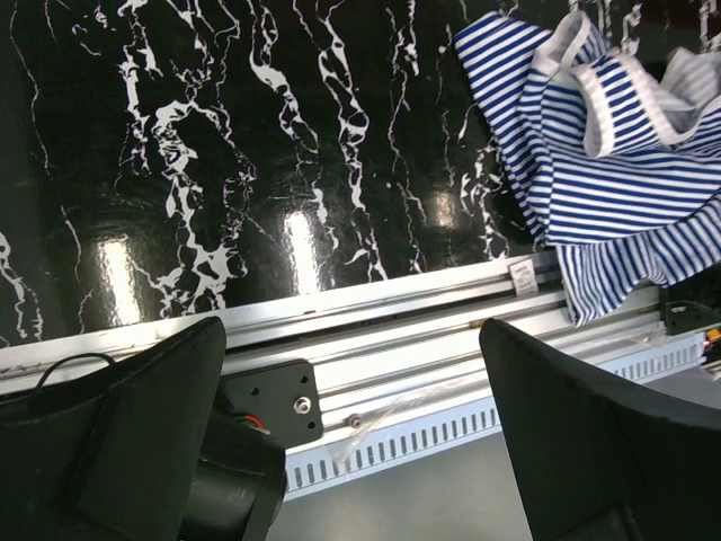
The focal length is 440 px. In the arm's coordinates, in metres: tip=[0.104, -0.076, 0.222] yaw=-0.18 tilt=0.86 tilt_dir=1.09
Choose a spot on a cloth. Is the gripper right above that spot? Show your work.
Cloth: at (612, 151)
Going straight down, the gripper lands at: (268, 283)
Error right in the picture ≈ 0.297 m
Error up in the picture ≈ 0.121 m
Picture right, in the arm's axes = (cos(yaw), sin(yaw)) = (cos(-0.18), sin(-0.18)) = (0.984, -0.179)
Picture up, in the arm's axes = (-sin(yaw), cos(yaw)) = (0.179, 0.984)
Move = error right * picture right + error up * picture up = 0.297 * (0.984, -0.179) + 0.121 * (0.179, 0.984) = (0.314, 0.066) m
Target = tip + move = (0.104, -0.076) + (0.314, 0.066) = (0.418, -0.010) m
Length of the move = sqrt(0.314^2 + 0.066^2) = 0.321 m
Lined up (within 0.02 m)? 0.321 >= 0.02, so no
